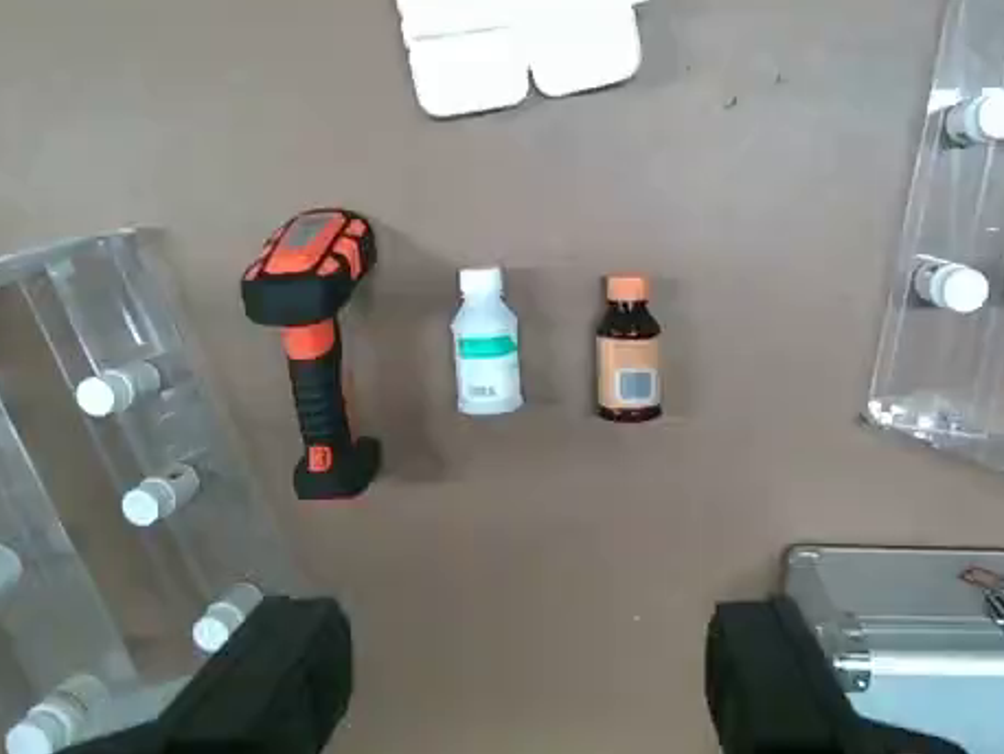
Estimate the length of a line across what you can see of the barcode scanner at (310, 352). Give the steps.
Physical size ≈ 19.6 cm
Endpoints: (307, 211), (314, 498)
Apparent size = sqrt((314 - 307)^2 + (498 - 211)^2) = 287 px
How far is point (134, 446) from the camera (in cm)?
65.5
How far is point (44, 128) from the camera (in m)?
0.607
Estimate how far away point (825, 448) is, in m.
0.617
